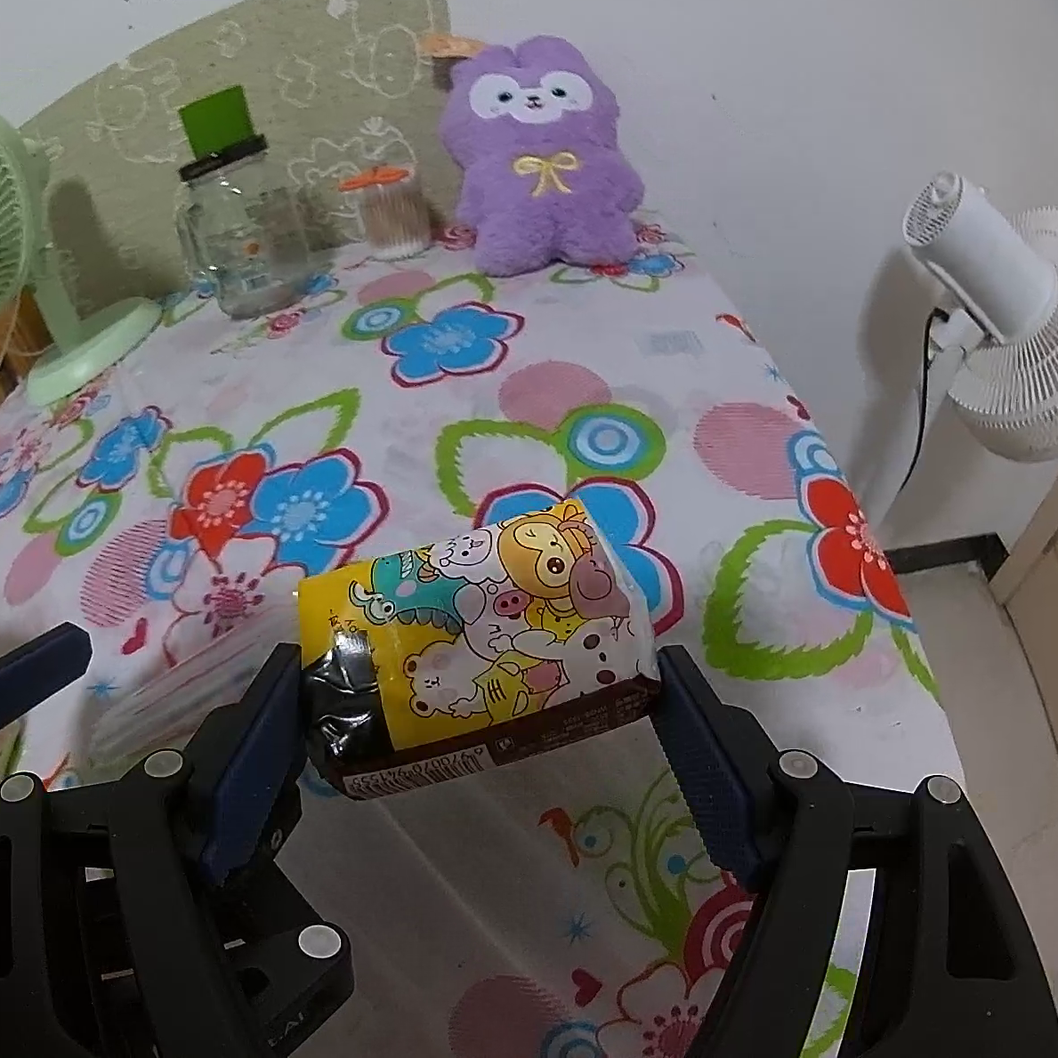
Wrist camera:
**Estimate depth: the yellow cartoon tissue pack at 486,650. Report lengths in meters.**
0.106 meters

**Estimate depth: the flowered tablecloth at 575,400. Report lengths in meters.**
0.252 meters

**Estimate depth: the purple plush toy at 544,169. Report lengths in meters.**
0.320 meters

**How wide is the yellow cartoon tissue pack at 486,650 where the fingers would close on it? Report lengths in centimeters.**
5.0 centimeters

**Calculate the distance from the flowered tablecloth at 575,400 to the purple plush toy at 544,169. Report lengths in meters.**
0.194 meters

